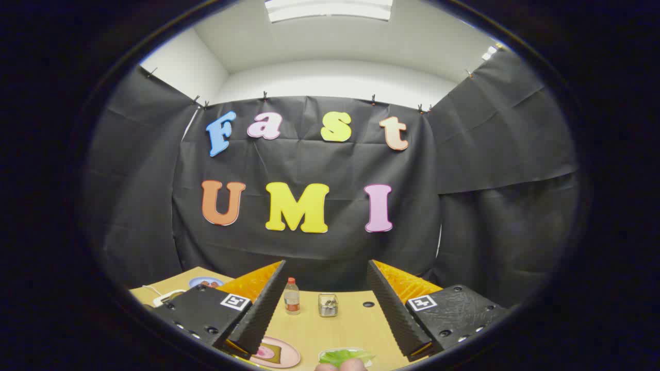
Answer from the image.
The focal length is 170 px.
Is it the case that the surface at <376, 102> lies farther from the camera than the surface at <311, 268>? Reply YES or NO.
YES
Which is at less depth: the surface at <464, 161> or the surface at <240, 102>?
I'd say the surface at <464, 161>.
Checking: how far is the surface at <378, 117> from my camera right now?
Looks like 106.2cm.
Based on this photo, what's the distance between the surface at <311, 268> and the surface at <378, 117>?
Just about 121.9cm.
Estimate how far from the lens the surface at <294, 156> is.
The surface at <294, 156> sits about 97.6cm away.
i need the depth for the surface at <299, 68>
Close to 118.2cm.
